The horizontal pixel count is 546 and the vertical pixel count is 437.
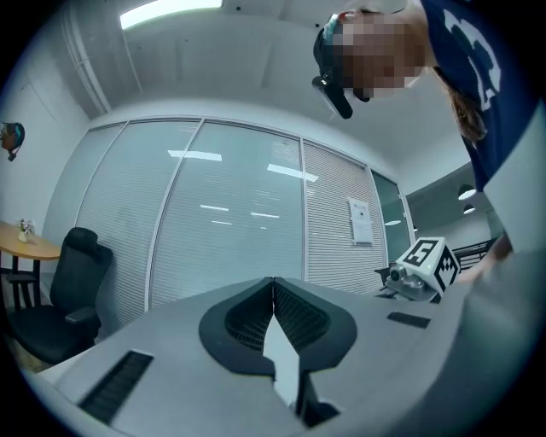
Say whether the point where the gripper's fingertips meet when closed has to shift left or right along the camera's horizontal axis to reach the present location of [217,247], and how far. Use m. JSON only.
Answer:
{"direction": "left", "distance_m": 0.389}

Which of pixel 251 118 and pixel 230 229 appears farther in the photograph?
pixel 251 118

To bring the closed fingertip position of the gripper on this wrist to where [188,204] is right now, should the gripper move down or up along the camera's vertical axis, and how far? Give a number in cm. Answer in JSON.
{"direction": "up", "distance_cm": 14.7}

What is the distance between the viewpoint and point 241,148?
1.11 m

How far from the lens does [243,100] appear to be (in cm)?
137.1

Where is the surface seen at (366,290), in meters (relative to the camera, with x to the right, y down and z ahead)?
(0.933, 0.737, 1.016)

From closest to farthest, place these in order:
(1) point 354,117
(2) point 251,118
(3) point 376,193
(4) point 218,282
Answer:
(4) point 218,282 < (2) point 251,118 < (3) point 376,193 < (1) point 354,117

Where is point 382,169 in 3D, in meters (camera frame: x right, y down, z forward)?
(1.896, -0.823, 1.757)

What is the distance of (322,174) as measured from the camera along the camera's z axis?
49.85 inches

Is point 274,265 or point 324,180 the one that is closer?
point 274,265

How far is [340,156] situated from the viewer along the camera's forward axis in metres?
1.47

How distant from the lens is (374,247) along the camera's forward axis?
1193 millimetres

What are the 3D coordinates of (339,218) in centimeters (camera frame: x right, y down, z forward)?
(63.5, 1.9, 115.7)

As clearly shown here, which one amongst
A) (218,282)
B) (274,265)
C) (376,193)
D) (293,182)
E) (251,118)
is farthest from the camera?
(376,193)

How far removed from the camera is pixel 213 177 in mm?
965

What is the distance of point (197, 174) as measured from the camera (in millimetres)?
936

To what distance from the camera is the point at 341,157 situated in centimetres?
147.3

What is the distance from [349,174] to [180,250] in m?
1.86

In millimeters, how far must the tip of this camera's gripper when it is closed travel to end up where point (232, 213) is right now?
870

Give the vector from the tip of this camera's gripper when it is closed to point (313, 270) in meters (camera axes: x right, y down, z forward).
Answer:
(0.311, 0.366, 0.835)

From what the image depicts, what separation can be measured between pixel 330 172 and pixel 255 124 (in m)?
0.98

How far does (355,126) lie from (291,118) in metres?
1.43

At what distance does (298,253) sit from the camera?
3.139 feet

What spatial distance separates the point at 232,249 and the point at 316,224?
0.71 m

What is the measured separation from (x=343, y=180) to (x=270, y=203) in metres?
0.94

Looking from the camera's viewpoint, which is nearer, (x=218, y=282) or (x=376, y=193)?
(x=218, y=282)

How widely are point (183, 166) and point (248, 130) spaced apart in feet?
2.48
